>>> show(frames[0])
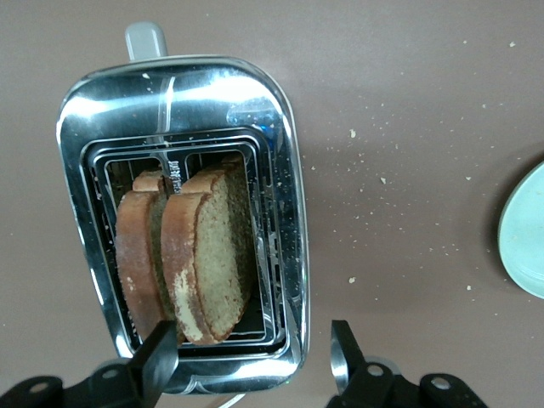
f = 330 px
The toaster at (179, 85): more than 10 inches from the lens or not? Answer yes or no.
no

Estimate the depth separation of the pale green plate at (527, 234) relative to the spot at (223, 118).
~7.9 inches

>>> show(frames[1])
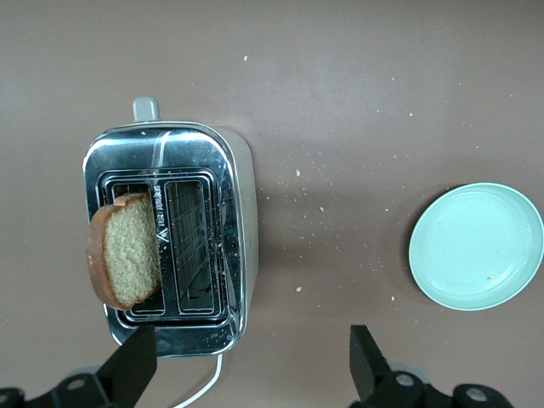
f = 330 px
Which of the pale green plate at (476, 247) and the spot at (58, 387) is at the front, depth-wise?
the spot at (58, 387)

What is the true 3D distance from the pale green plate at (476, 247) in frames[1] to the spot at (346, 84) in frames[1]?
~12.5 inches

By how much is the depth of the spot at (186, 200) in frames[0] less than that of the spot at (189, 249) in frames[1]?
7.0 inches

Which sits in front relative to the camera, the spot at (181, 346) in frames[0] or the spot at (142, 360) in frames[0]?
the spot at (142, 360) in frames[0]

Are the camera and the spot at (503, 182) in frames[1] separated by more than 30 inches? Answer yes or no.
no

